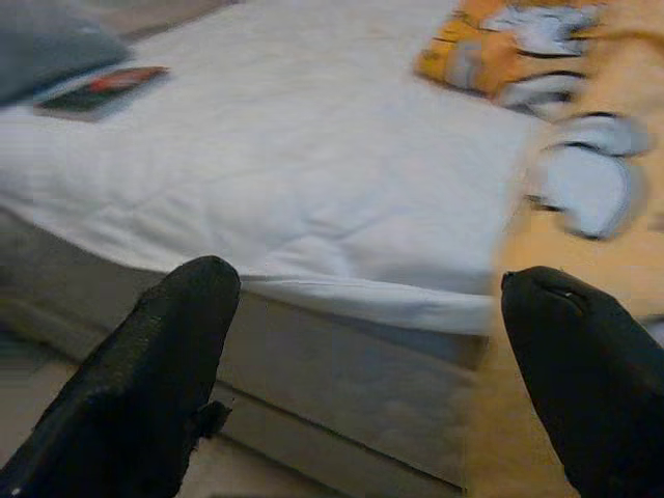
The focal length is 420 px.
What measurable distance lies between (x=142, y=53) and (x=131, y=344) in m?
1.059

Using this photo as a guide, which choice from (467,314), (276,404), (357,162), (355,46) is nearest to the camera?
(467,314)

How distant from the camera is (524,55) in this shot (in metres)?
0.510

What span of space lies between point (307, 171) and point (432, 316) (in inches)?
8.87

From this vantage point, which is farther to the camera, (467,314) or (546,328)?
(467,314)

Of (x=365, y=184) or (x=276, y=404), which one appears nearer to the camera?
(x=365, y=184)

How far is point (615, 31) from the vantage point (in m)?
0.438

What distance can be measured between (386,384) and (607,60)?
0.410 metres

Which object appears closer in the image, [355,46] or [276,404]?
[276,404]

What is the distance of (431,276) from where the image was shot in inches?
14.20

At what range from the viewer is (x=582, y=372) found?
0.071m

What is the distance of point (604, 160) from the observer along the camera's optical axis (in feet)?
1.198

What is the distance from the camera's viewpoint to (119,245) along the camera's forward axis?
1.717 ft

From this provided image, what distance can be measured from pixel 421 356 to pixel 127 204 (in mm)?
398

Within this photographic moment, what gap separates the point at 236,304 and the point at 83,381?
46 mm

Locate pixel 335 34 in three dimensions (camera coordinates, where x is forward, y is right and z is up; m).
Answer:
(0.884, -0.011, 0.454)

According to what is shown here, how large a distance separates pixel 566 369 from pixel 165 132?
2.068ft

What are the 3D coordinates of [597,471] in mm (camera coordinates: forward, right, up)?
(68, 41, -35)

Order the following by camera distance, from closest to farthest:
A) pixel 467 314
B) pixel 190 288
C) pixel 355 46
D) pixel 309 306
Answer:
1. pixel 190 288
2. pixel 467 314
3. pixel 309 306
4. pixel 355 46

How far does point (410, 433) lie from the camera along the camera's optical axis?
495 millimetres

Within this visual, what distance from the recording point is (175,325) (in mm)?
70

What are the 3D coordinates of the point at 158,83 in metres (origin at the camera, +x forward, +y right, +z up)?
(0.761, -0.332, 0.303)

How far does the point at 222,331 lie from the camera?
0.095 metres
